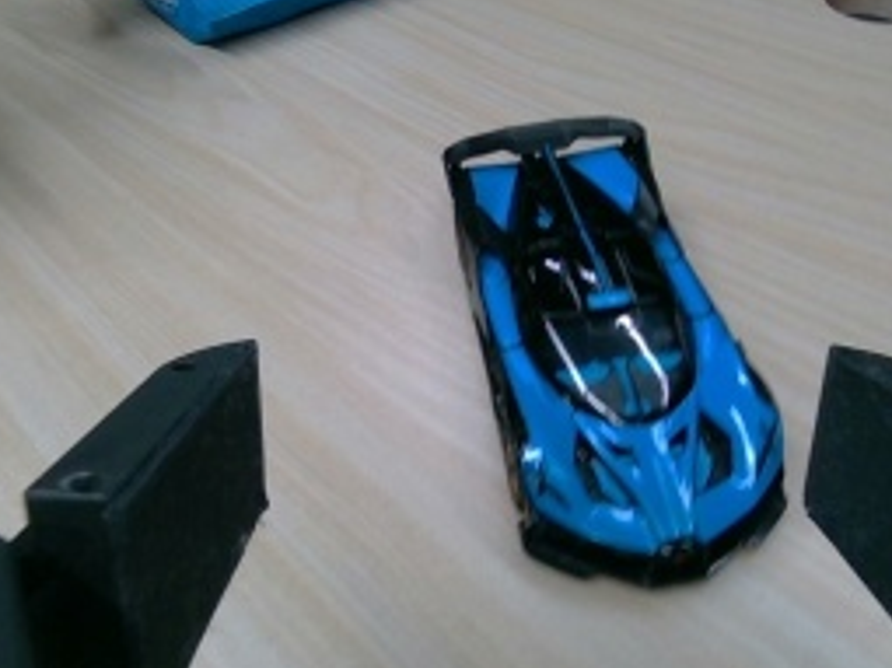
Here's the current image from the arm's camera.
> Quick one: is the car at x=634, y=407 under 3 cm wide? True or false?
False
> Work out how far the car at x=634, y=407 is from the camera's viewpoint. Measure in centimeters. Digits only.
18.8
